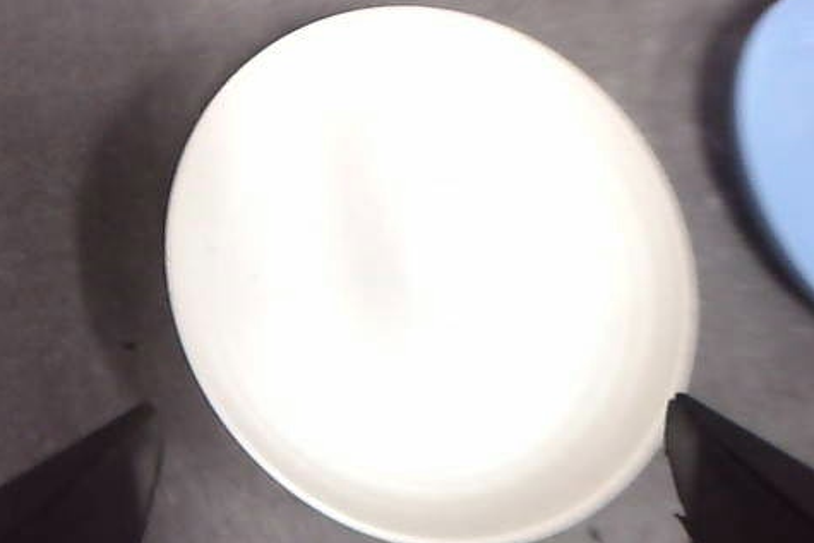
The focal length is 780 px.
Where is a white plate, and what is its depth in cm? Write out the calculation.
Location: (429, 276)
Opposite edges: (230, 77), (631, 478)
Apparent size = √((631 - 230)² + (478 - 77)²) = 567 px
True size ≈ 20.2 cm
Depth = focal length · true size / apparent size = 780 · 20.2 / 567 = 27.8 cm
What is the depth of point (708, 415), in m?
0.112
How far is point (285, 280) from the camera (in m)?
0.287
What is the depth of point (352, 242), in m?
0.302
